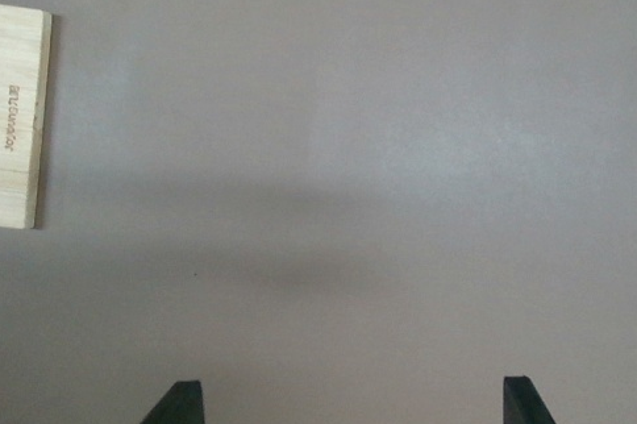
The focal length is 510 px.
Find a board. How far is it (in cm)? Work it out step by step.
Pixel: (8, 38)
Opposite edges: (8, 5), (8, 227)
Size in the image = 227 - 5 = 222 px
Physical size ≈ 23.7 cm
Distance = focal length * physical size / size in the image = 510 * 23.7 / 222 = 54.4 cm
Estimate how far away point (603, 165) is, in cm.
57.3
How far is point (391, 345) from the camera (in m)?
0.58
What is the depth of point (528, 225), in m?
0.58
